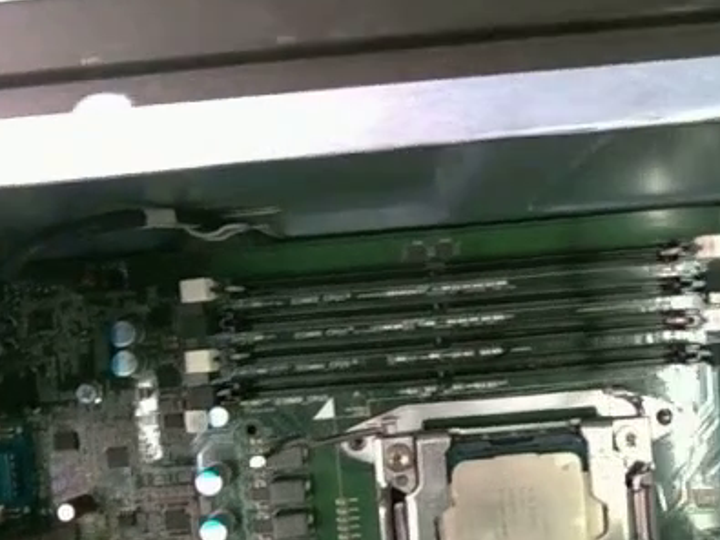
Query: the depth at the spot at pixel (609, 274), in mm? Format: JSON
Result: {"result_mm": 218}
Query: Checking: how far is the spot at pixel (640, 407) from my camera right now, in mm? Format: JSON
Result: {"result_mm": 213}
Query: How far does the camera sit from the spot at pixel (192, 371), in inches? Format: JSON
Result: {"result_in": 8.2}
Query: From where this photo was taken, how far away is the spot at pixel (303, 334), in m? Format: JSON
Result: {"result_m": 0.224}
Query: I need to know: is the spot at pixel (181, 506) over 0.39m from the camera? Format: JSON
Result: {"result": false}
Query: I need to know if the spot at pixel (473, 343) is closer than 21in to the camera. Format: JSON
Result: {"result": true}
